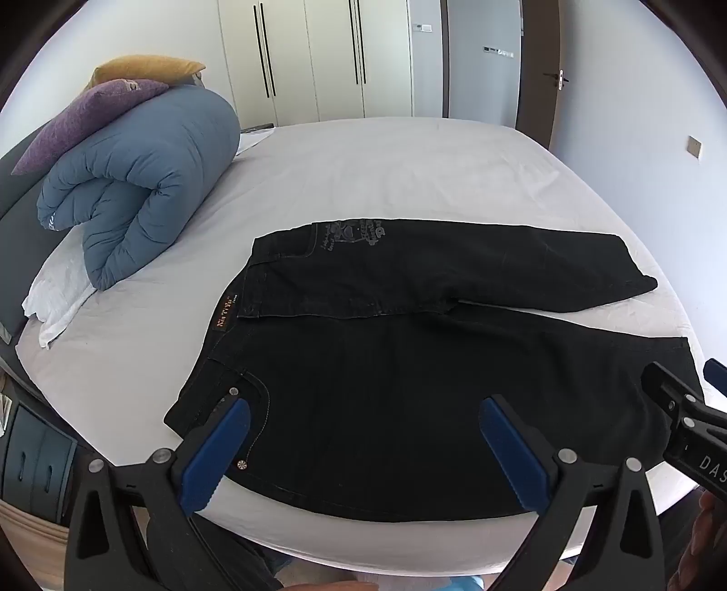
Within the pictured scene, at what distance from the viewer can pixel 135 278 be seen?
1.317 feet

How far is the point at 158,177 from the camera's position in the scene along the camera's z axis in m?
0.36

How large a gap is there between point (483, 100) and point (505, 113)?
33.0 centimetres

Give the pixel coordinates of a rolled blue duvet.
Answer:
[136, 182]

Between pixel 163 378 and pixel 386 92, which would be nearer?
pixel 163 378

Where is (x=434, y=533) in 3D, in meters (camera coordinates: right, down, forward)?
(0.056, 0.173, 0.164)

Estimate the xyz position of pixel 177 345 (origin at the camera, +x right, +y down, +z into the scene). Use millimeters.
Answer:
(-236, 44, 302)

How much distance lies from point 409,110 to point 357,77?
55.5 cm

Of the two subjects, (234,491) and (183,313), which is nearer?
(234,491)

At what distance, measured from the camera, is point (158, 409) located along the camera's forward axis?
0.24 metres

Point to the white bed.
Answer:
(364, 173)

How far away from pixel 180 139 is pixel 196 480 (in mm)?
574

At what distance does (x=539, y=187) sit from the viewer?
0.53 m

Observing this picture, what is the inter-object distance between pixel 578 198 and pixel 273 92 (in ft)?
8.66

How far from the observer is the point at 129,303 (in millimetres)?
358

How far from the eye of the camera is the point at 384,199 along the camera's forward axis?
19.14 inches

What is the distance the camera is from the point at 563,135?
5.218 feet

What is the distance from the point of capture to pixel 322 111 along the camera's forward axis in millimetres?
2081

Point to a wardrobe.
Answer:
(318, 59)
